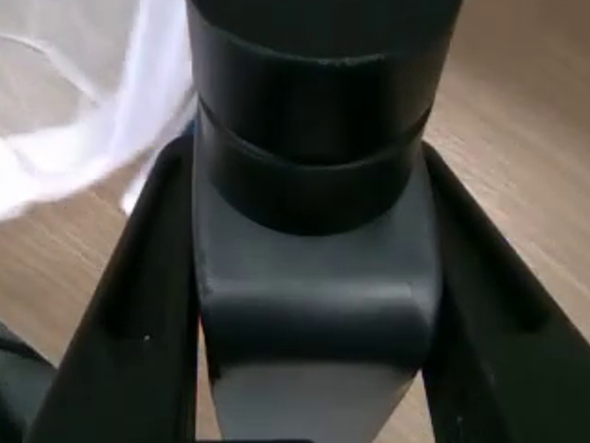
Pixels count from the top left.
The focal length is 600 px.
Is it more than 0.03 metres from the camera to the spot at pixel [386, 72]? True or false?
True.
From the camera's point of view, which is nearer: the spot at pixel [517, 135] or the spot at pixel [290, 216]?
The spot at pixel [290, 216].
What's the z-distance of the spot at pixel [568, 440] from the camera?
0.071 metres.
How far from the camera would you say the spot at pixel [386, 124] is?
0.071 metres.
What's the distance to the spot at pixel [587, 395] from the camera position?
0.076 metres.
How far back from the lens is the spot at pixel [384, 362]?
0.093 metres.
How far apart are the spot at pixel [517, 135] and the spot at pixel [568, 440] in real space, point to point?
0.250 metres.
